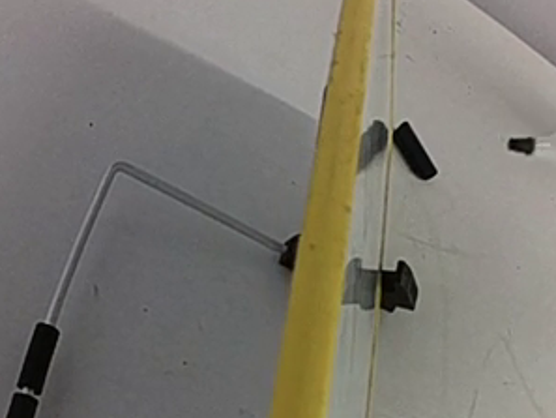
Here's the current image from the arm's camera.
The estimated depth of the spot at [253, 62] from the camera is 0.40 m.
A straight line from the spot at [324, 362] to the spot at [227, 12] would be 0.39 m long.
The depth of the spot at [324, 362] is 0.06 m.
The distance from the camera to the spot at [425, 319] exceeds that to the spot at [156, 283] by 0.06 m.
